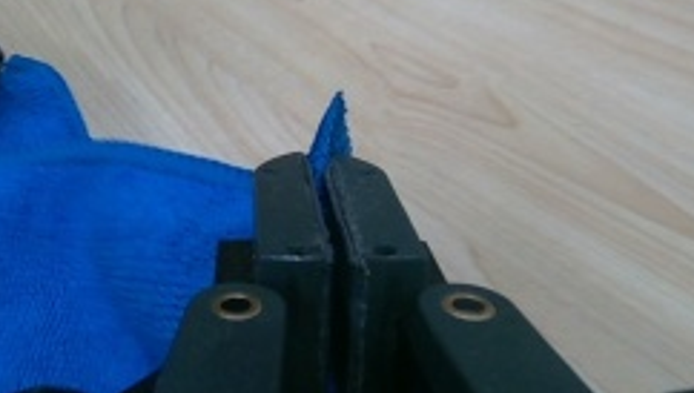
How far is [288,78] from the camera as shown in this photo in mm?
230

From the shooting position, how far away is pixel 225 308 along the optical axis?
0.070 meters

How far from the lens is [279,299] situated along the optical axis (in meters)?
0.071

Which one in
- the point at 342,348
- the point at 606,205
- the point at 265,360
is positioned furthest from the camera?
the point at 606,205

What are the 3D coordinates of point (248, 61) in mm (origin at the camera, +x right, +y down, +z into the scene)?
(-38, -52, 234)

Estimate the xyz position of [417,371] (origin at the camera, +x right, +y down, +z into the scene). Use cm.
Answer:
(0.8, 2.0, 7.3)

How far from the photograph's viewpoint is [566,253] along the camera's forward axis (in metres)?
0.197

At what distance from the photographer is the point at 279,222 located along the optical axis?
0.084m

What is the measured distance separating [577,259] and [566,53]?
0.086m

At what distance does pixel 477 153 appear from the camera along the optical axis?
215mm

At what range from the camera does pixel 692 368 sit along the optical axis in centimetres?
18.0

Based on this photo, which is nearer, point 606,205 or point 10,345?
point 10,345

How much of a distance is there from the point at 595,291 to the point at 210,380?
15.7cm

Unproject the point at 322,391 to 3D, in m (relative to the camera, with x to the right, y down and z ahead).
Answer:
(-0.003, 0.025, 0.081)

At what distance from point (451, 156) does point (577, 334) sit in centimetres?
6.6

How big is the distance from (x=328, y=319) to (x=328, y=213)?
0.063ft

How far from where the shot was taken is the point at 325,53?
23.8 centimetres

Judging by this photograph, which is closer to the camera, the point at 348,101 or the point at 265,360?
the point at 265,360

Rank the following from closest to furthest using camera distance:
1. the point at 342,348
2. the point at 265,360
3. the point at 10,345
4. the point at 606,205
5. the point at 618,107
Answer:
the point at 265,360
the point at 342,348
the point at 10,345
the point at 606,205
the point at 618,107

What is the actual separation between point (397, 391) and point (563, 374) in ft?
0.079

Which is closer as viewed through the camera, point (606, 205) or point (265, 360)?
point (265, 360)

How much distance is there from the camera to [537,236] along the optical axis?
0.199 m

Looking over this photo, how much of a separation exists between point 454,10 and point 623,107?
0.072m
